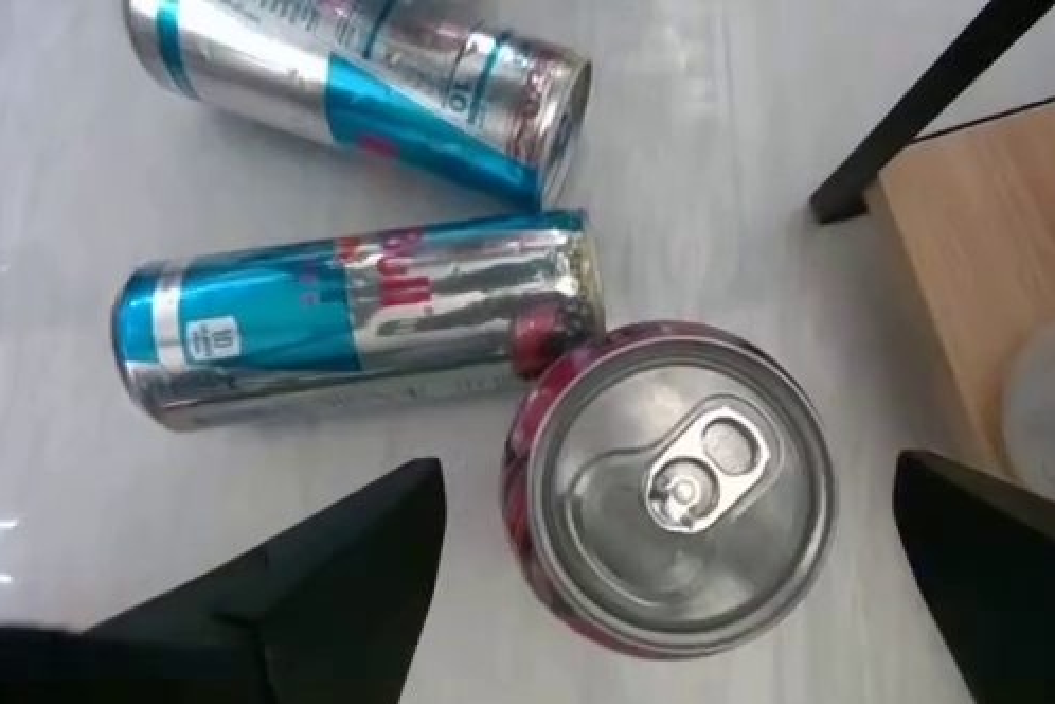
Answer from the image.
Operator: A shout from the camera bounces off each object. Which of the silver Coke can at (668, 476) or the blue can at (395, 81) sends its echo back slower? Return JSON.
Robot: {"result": "the blue can"}
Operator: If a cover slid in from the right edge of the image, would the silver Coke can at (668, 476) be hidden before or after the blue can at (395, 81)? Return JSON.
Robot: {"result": "before"}
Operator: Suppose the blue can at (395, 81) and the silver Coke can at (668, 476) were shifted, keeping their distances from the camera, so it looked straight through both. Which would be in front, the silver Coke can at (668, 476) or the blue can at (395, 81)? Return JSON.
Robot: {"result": "the silver Coke can"}
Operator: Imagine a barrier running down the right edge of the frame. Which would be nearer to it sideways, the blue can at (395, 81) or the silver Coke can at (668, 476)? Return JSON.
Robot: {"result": "the silver Coke can"}
